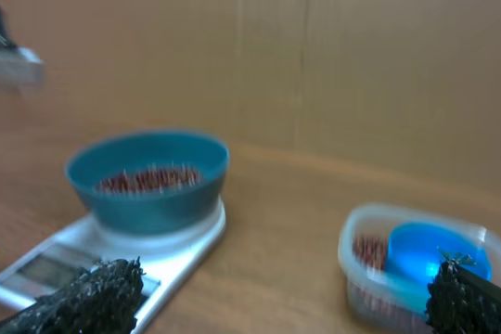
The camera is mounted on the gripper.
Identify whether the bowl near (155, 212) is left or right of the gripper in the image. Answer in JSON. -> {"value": "left"}
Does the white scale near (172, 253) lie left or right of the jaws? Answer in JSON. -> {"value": "left"}
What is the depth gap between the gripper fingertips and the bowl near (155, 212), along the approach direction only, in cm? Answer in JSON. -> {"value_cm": 16.6}
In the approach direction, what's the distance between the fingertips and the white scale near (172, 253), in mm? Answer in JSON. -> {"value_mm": 176}
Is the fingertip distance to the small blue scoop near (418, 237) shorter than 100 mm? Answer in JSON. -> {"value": false}
